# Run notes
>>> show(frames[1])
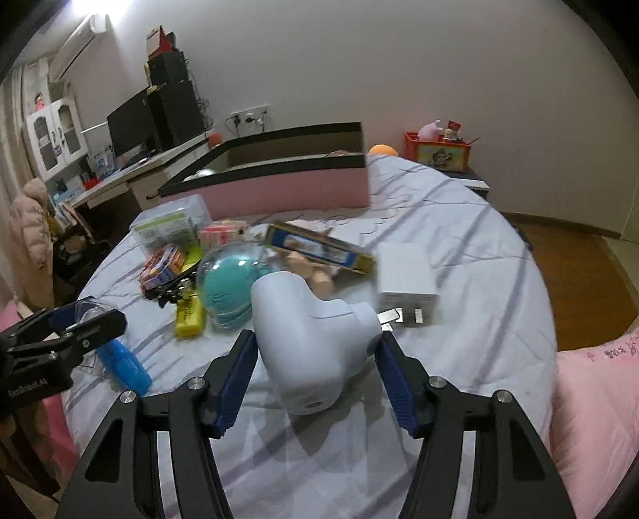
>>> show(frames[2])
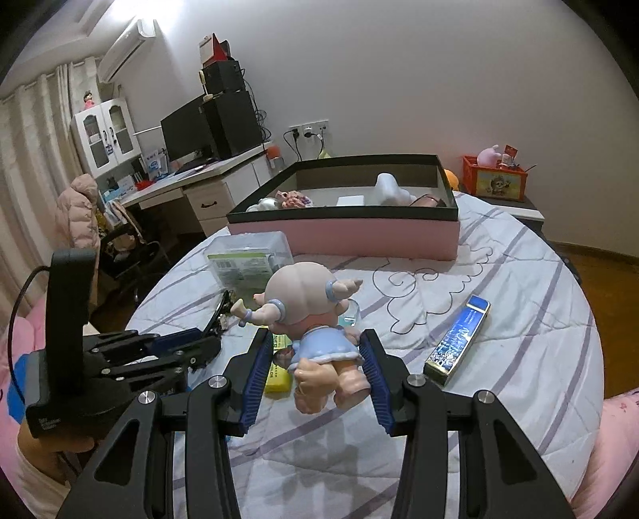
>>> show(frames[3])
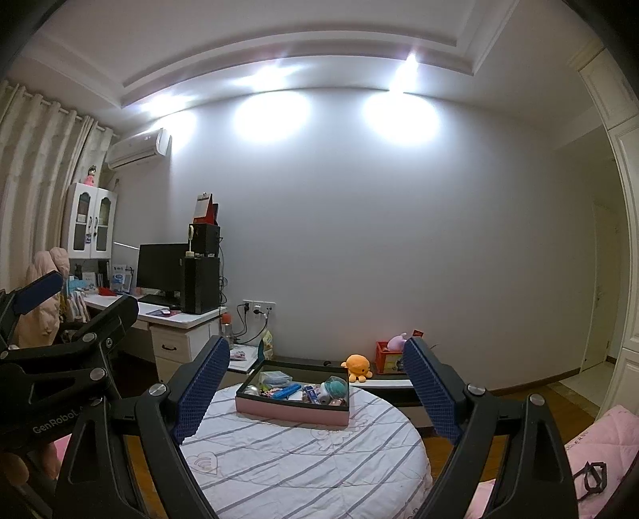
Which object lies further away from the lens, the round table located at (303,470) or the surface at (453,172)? surface at (453,172)
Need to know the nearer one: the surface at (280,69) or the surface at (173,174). surface at (280,69)
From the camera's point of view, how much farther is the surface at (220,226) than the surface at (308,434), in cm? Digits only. 125.4
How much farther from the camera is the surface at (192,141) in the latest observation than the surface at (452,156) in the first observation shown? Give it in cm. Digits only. 77.1
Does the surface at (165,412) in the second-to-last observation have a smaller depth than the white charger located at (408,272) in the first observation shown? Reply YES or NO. YES
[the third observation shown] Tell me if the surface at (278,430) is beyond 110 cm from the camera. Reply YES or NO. NO
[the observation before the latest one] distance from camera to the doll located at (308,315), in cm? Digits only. 11.2
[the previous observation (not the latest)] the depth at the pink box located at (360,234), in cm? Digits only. 24.6
